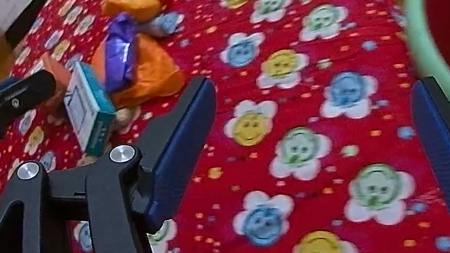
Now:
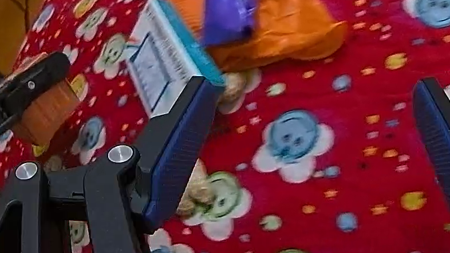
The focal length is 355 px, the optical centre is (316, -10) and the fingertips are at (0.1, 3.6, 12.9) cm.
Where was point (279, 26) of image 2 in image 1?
[149, 77]
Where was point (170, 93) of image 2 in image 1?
[86, 123]
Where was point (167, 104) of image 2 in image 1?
[86, 132]
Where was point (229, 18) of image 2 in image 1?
[116, 73]
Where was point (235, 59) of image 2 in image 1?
[125, 100]
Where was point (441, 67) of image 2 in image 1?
[235, 91]
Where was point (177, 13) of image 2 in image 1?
[93, 73]
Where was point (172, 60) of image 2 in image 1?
[87, 101]
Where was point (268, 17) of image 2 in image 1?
[144, 72]
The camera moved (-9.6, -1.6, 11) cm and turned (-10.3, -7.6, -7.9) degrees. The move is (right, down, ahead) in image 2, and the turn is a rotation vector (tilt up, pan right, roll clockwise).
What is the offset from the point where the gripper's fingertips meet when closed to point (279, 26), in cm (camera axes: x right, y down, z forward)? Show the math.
In image 1: (149, 77)
Lens distortion: too large to triangulate
Depth ≈ 20.3 cm
Right of the camera = (x - centre x) · depth / focal length = (279 - 316) · 20.3 / 355 = -2.1 cm
Down from the camera = (y - centre y) · depth / focal length = (26 - (-10)) · 20.3 / 355 = 2.1 cm
Offset = (right, down, depth) - fingertips = (-2.1, 2.1, 20.3) - (0.1, 3.6, 12.9) = (-2.2, -1.5, 7.4) cm
Between the fingers? no
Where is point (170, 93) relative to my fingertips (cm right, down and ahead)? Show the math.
In image 1: (86, 123)
Lens distortion: too large to triangulate
Depth ≈ 17.2 cm
Right of the camera ≈ -7.8 cm
Down from the camera ≈ 5.5 cm
Offset = (right, down, depth) - fingertips = (-7.8, 5.5, 17.2) - (0.1, 3.6, 12.9) = (-7.9, 1.9, 4.3) cm
Between the fingers? no
